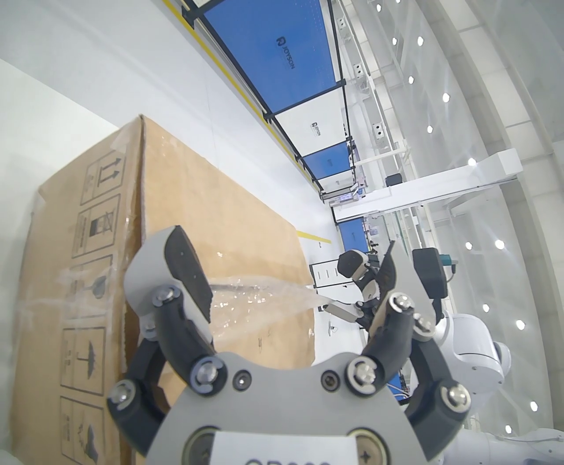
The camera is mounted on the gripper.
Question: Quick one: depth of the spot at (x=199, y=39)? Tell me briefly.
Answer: 1.7 meters, roughly.

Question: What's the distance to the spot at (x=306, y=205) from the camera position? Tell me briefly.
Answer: Looks like 3.9 meters.

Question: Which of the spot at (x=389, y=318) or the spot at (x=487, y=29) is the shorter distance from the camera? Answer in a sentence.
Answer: It looks like the spot at (x=389, y=318) is nearer.

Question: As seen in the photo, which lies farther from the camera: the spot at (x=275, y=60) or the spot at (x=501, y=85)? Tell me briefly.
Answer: Looks like the spot at (x=501, y=85).

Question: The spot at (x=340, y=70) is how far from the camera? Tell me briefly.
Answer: Around 2.4 meters.

